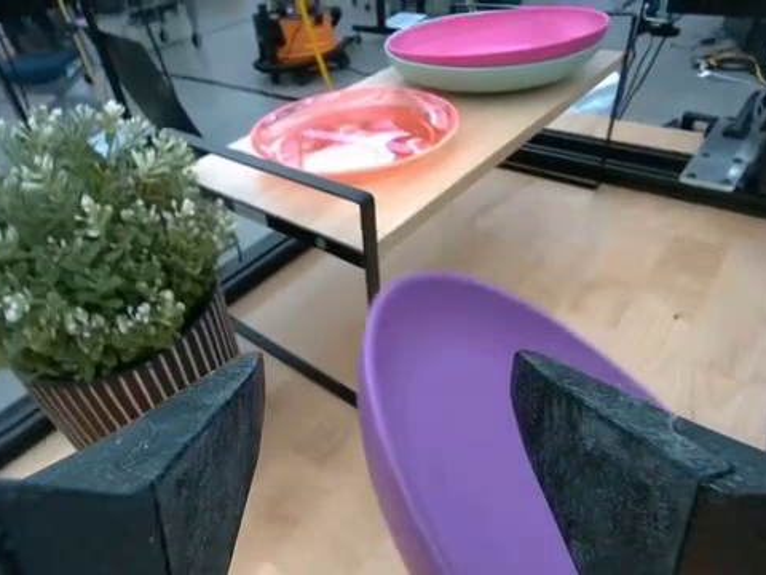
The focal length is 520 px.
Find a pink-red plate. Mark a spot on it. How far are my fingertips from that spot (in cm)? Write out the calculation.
Where the fingertips would meet: at (391, 383), depth ≈ 11.0 cm
Pink-red plate: at (525, 34), depth ≈ 48.6 cm
Ahead = object depth - fingertip depth = 48.6 - 11.0 = 37.6 cm
Right of the fingertips ≈ 16.2 cm
Down from the fingertips ≈ -26.3 cm
Total distance = sqrt(ahead^2 + right^2 + down^2) = sqrt(37.6^2 + 16.2^2 + (-26.3)^2) = 48.7 cm
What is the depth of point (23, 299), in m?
0.22
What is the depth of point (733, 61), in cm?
299.3
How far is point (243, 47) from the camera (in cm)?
451.4
